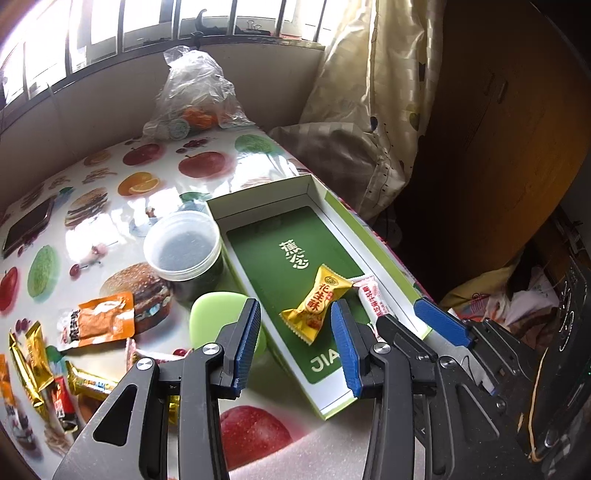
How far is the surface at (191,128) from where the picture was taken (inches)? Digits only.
15.4

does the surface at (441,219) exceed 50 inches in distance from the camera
Nope.

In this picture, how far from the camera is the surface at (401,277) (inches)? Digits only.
8.6

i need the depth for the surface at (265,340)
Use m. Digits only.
0.163

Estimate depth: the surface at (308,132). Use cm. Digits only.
57.6

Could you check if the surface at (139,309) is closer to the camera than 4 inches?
Nope.

